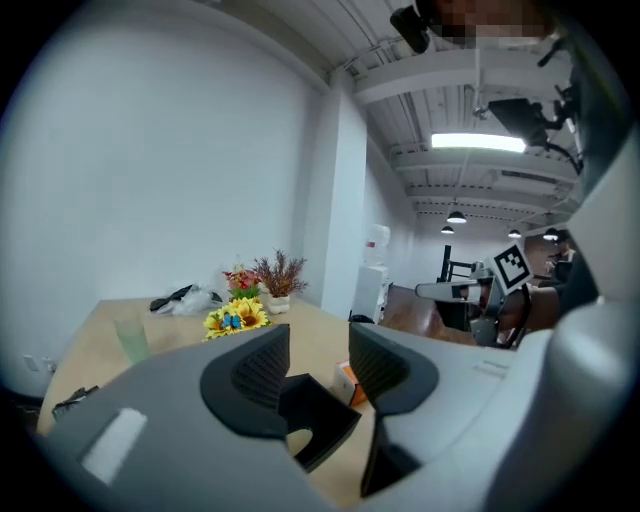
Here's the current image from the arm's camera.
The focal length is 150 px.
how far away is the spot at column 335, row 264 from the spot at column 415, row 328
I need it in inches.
about 77.7in
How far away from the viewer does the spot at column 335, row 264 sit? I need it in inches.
about 47.7in
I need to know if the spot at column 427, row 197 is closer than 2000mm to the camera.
no
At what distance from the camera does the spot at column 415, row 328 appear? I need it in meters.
about 2.038m
